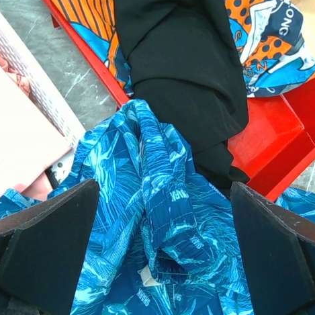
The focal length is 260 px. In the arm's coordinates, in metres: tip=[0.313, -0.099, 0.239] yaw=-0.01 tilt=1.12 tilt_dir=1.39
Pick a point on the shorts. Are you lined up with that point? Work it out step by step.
Shorts: pixel (156, 235)
Going straight down, the gripper lands at: (129, 196)
Offset right in the image ≈ 0.016 m
Offset up in the image ≈ -0.033 m
Image right, in the arm's axes = (cos(yaw), sin(yaw)) = (cos(-0.01), sin(-0.01)) = (1.000, -0.010)
Image up, in the arm's axes = (-sin(yaw), cos(yaw)) = (0.010, 1.000)
Move = offset right · image right + offset up · image up = 0.016 · (1.000, -0.010) + (-0.033) · (0.010, 1.000) = (0.016, -0.033) m
Target = tip + move = (0.313, -0.099) + (0.016, -0.033) = (0.329, -0.132) m
Length of the move = √(0.016² + (-0.033)²) = 0.037 m
Lined up (within 0.02 m)? 0.037 ≥ 0.02, so no
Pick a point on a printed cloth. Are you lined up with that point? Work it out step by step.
Printed cloth: pixel (270, 40)
Going straight down, the gripper lands at: (129, 196)
Offset right in the image ≈ 0.210 m
Offset up in the image ≈ 0.247 m
Image right, in the arm's axes = (cos(yaw), sin(yaw)) = (cos(-0.01), sin(-0.01)) = (1.000, -0.010)
Image up, in the arm's axes = (-sin(yaw), cos(yaw)) = (0.010, 1.000)
Move = offset right · image right + offset up · image up = 0.210 · (1.000, -0.010) + 0.247 · (0.010, 1.000) = (0.212, 0.245) m
Target = tip + move = (0.313, -0.099) + (0.212, 0.245) = (0.525, 0.146) m
Length of the move = √(0.212² + 0.245²) = 0.324 m
Lined up (within 0.02 m)? 0.324 ≥ 0.02, so no
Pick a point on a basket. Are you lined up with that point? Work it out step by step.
Basket: pixel (22, 67)
Going straight down, the gripper lands at: (129, 196)
Offset right in the image ≈ -0.120 m
Offset up in the image ≈ 0.141 m
Image right, in the arm's axes = (cos(yaw), sin(yaw)) = (cos(-0.01), sin(-0.01)) = (1.000, -0.010)
Image up, in the arm's axes = (-sin(yaw), cos(yaw)) = (0.010, 1.000)
Move = offset right · image right + offset up · image up = -0.120 · (1.000, -0.010) + 0.141 · (0.010, 1.000) = (-0.119, 0.142) m
Target = tip + move = (0.313, -0.099) + (-0.119, 0.142) = (0.194, 0.043) m
Length of the move = √((-0.119)² + 0.142²) = 0.185 m
Lined up (within 0.02 m)? 0.185 ≥ 0.02, so no
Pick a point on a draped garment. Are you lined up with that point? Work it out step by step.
Draped garment: pixel (182, 59)
Going straight down, the gripper lands at: (129, 196)
Offset right in the image ≈ 0.057 m
Offset up in the image ≈ 0.166 m
Image right, in the arm's axes = (cos(yaw), sin(yaw)) = (cos(-0.01), sin(-0.01)) = (1.000, -0.010)
Image up, in the arm's axes = (-sin(yaw), cos(yaw)) = (0.010, 1.000)
Move = offset right · image right + offset up · image up = 0.057 · (1.000, -0.010) + 0.166 · (0.010, 1.000) = (0.059, 0.165) m
Target = tip + move = (0.313, -0.099) + (0.059, 0.165) = (0.372, 0.066) m
Length of the move = √(0.059² + 0.165²) = 0.175 m
Lined up (within 0.02 m)? 0.175 ≥ 0.02, so no
